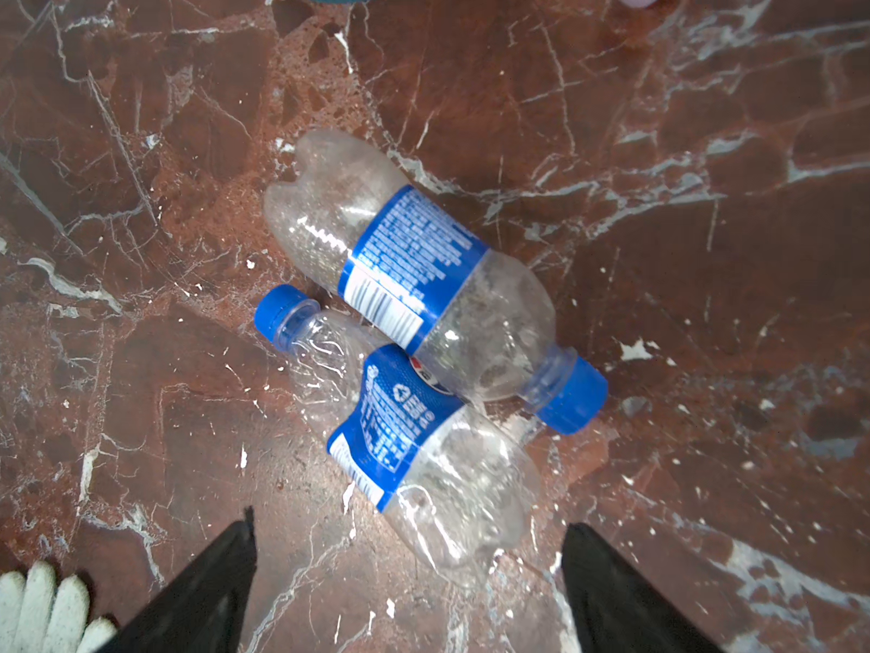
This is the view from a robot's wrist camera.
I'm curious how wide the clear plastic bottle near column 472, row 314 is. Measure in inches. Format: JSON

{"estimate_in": 1.9}

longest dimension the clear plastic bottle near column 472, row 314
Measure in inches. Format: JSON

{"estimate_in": 5.7}

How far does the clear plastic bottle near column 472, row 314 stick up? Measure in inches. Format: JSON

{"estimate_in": 2.8}

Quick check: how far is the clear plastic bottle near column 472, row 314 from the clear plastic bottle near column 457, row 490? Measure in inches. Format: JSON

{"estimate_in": 2.4}

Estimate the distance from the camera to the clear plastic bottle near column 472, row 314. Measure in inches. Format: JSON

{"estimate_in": 5.3}

